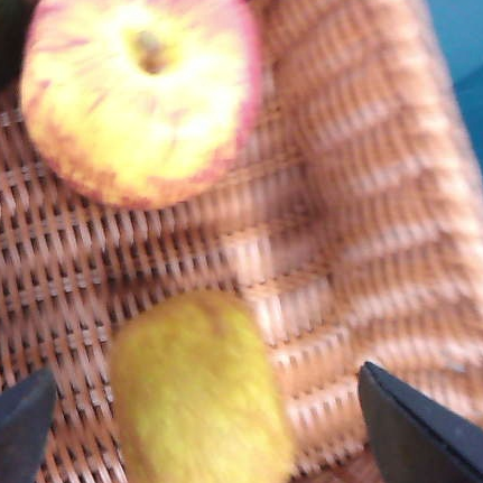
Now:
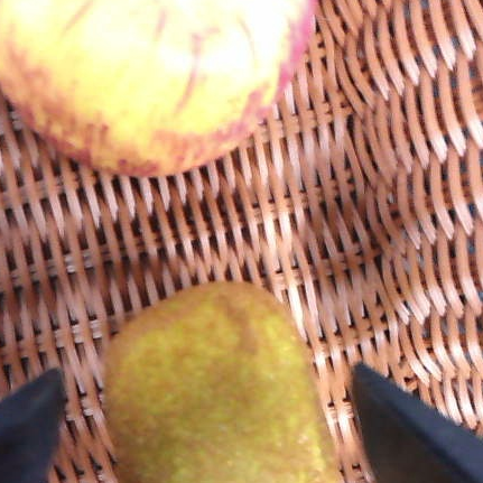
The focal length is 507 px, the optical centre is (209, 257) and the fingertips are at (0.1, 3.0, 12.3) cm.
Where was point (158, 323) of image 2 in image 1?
[151, 318]
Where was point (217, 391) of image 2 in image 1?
[196, 366]
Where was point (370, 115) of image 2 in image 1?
[317, 162]
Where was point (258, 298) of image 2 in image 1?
[228, 300]
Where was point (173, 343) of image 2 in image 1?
[163, 332]
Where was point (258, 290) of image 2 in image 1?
[229, 295]
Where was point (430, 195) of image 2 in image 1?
[365, 223]
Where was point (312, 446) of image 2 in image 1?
[270, 411]
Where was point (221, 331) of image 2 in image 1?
[199, 321]
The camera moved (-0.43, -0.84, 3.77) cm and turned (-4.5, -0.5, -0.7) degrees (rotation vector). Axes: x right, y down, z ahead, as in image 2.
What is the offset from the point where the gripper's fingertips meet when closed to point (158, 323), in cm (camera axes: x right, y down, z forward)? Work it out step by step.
In image 1: (151, 318)
Lens distortion: small
Corrected for the turn = (151, 318) rotated by (4.5, 0.5, 0.7) degrees = (155, 277)
Parallax in y = 277 − 323 = -46 px
Pixels from centre = 277 − 257 = 20 px
Depth = (focal length × move down − pixels from centre × move ahead) ÷ parallax = (507 × (-0.84) − 20 × 3.77) ÷ (-46) = (-425.88 − 75.4) ÷ (-46) = -501.28 ÷ (-46) = 10.9 cm
Right of the camera = (x − centre x) × depth ÷ focal length = (158 − 209) × 10.9 ÷ 507 = -1.1 cm
Down from the camera = (y − centre y) × depth ÷ focal length = (323 − 257) × 10.9 ÷ 507 = 1.4 cm
From the fingertips = (right, down, depth) − fingertips = (-1.1, 1.4, 10.9) − (0.1, 3.0, 12.3) = (-1.2, -1.6, -1.4) cm
Between the fingers? no
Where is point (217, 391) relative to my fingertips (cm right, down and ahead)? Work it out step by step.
In image 1: (196, 366)
Lens distortion: small
Corrected for the turn = (196, 366) rotated by (4.5, 0.5, 0.7) degrees = (200, 325)
Parallax in y = 325 − 391 = -66 px
Pixels from centre = 325 − 257 = 68 px
Depth = (focal length × move down − pixels from centre × move ahead) ÷ parallax = (507 × (-0.84) − 68 × 3.77) ÷ (-66) = (-425.88 − 256.36) ÷ (-66) = -682.24 ÷ (-66) = 10.3 cm
Right of the camera = (x − centre x) × depth ÷ focal length = (217 − 209) × 10.3 ÷ 507 = 0.2 cm
Down from the camera = (y − centre y) × depth ÷ focal length = (391 − 257) × 10.3 ÷ 507 = 2.7 cm
From the fingertips = (right, down, depth) − fingertips = (0.2, 2.7, 10.3) − (0.1, 3.0, 12.3) = (0.1, -0.3, -2.0) cm
Between the fingers? yes
